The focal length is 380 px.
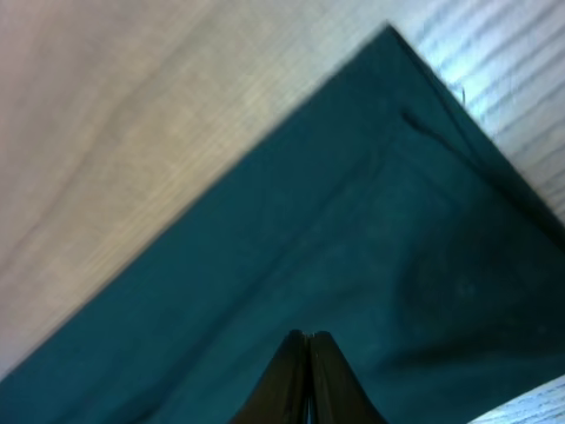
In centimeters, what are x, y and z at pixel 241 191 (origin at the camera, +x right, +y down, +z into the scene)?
(-2.5, -1.3, 24.0)

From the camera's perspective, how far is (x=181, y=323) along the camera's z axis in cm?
28.2

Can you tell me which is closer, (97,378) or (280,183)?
(280,183)

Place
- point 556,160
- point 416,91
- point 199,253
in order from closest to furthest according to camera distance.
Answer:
point 556,160, point 416,91, point 199,253

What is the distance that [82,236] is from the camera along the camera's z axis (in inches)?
12.63

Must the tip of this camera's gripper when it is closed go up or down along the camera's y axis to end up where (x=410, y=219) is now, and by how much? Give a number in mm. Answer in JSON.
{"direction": "up", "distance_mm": 30}

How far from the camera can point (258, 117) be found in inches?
8.96

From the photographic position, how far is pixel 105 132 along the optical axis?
0.952 feet

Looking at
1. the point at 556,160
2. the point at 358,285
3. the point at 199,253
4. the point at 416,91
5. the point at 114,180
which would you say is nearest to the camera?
the point at 556,160

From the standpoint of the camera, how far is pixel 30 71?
0.320m

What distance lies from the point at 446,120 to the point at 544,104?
0.041 metres

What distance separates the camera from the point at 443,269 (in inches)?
7.50

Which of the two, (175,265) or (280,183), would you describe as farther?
(175,265)

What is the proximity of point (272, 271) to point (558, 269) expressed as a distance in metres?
0.152

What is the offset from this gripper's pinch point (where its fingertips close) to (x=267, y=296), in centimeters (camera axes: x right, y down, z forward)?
(-1.5, 1.9, 14.8)

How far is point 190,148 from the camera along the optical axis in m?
0.255

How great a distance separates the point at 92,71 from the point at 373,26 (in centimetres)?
20.9

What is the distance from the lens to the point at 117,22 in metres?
0.269

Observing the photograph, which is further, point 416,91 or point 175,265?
point 175,265

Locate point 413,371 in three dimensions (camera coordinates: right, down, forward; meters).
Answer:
(0.073, 0.088, 0.206)

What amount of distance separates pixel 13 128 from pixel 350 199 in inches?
12.09

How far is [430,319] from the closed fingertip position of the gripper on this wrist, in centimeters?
12.7

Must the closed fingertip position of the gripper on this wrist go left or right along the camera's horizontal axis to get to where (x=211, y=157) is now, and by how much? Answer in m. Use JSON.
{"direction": "left", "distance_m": 0.051}

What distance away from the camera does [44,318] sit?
36.5 centimetres

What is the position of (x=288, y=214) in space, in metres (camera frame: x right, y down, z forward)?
(0.004, 0.002, 0.227)

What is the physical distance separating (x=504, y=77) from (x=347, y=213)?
10.0cm

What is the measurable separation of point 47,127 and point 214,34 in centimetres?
17.7
